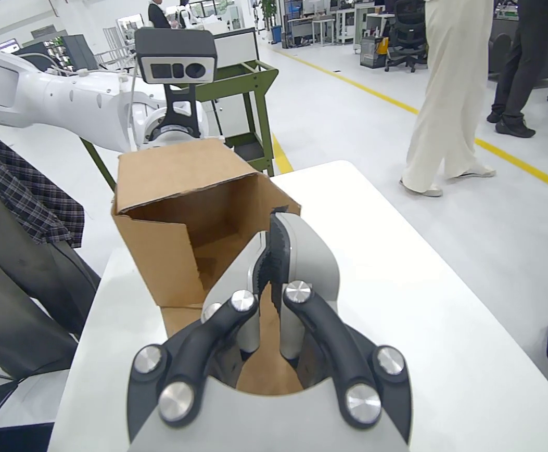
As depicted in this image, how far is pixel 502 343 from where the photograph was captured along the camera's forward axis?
28.2 centimetres

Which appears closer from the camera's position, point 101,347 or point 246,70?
point 101,347

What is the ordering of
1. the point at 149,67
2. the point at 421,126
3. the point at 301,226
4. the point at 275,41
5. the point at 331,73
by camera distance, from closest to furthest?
the point at 301,226, the point at 149,67, the point at 421,126, the point at 331,73, the point at 275,41

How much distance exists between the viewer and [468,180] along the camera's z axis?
135.9 cm

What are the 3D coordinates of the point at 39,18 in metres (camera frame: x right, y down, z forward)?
(-3.828, -3.361, 3.669)

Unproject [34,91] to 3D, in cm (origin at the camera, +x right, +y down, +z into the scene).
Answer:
(-36.0, -20.2, 35.4)

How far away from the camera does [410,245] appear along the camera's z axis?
0.41 m

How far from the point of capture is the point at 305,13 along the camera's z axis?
167.84 inches

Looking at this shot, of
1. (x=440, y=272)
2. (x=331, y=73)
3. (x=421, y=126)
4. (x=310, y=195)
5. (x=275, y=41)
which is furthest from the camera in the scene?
(x=275, y=41)

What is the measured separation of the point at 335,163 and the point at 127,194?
1.904 ft

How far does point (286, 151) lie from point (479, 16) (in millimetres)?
1288

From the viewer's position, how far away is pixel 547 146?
1465mm

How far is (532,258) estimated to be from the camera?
95.0 centimetres

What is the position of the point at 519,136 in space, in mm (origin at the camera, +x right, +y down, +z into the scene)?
(1748, -647, 1591)

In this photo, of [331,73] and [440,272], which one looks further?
[331,73]

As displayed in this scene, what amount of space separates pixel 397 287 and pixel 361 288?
2.08 inches

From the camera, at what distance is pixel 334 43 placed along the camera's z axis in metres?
4.52

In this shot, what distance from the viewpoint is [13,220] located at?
57.2 cm

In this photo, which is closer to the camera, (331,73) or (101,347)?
(101,347)

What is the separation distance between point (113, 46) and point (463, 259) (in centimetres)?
563.6

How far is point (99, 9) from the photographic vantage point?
3987 millimetres

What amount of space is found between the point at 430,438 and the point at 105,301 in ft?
1.72

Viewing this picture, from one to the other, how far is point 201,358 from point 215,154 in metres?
0.15
